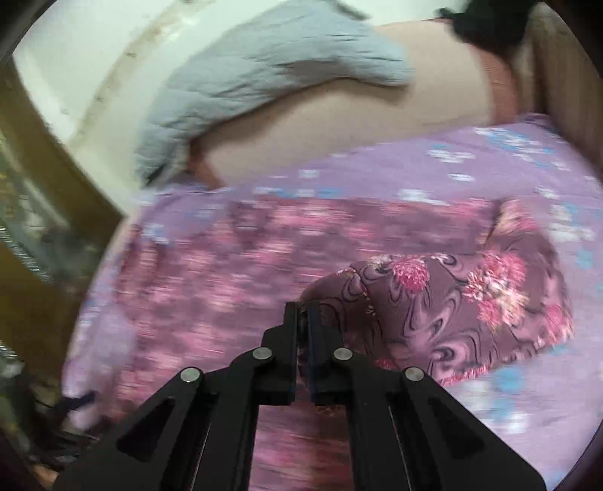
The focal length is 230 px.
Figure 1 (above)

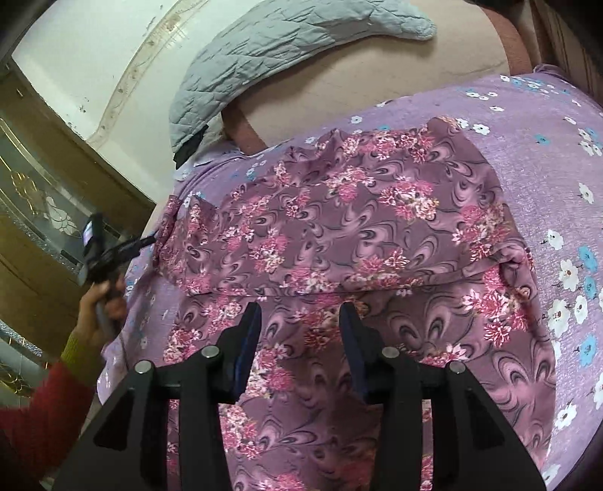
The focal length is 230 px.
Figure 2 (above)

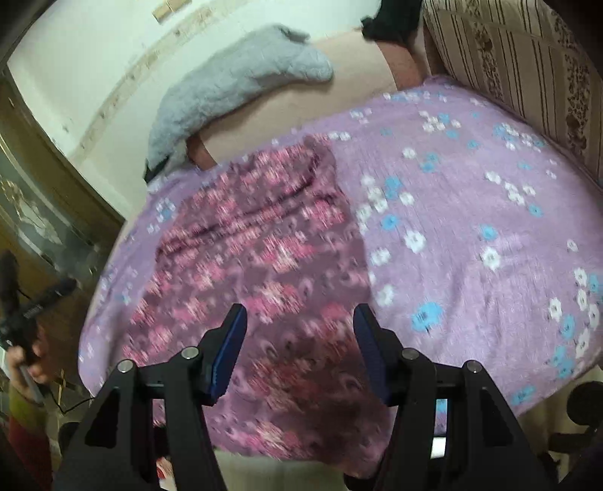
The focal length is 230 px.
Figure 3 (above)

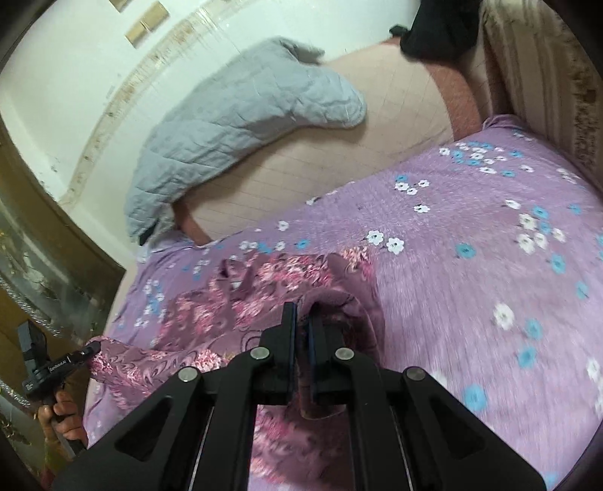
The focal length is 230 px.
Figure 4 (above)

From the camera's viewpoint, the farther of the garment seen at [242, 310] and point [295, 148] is point [295, 148].
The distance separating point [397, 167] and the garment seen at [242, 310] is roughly 36.3 cm.
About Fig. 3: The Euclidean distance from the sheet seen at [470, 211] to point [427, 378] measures 22.8 cm.
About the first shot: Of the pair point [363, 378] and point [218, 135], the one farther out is point [218, 135].
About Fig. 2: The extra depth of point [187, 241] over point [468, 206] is 20.5 cm.
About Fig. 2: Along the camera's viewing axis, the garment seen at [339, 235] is 23.1 cm out.
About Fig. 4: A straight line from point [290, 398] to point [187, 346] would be 32.5 cm long.
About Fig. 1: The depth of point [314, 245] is 26.3 cm.
